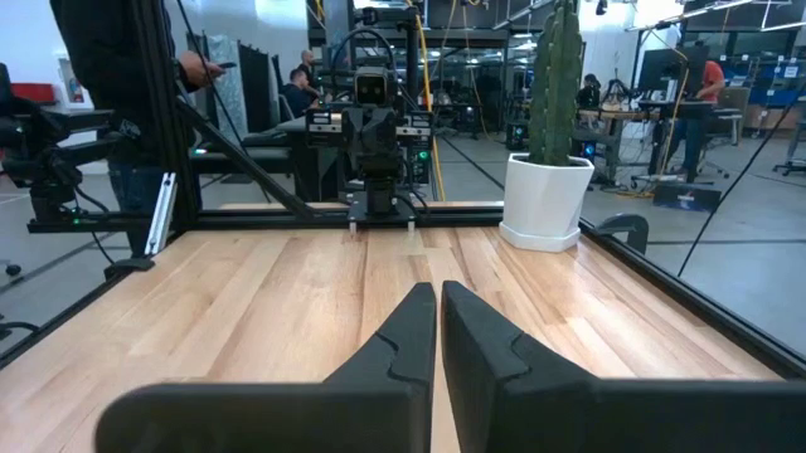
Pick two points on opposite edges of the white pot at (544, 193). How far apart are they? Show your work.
Actual size ≈ 13.4 cm
Edges: (540, 249), (550, 167)
Size in pixels = √((550 - 540)² + (249 - 167)²) = 83 px
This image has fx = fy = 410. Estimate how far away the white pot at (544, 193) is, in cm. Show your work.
Depth = focal length · actual size / size in pixels = 410 · 13.4 / 83 = 66.2 cm
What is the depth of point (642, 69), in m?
4.464
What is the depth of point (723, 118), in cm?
429.4
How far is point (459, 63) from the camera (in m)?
5.933
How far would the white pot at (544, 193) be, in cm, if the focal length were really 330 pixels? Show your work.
Depth = focal length · actual size / size in pixels = 330 · 13.4 / 83 = 53.3 cm
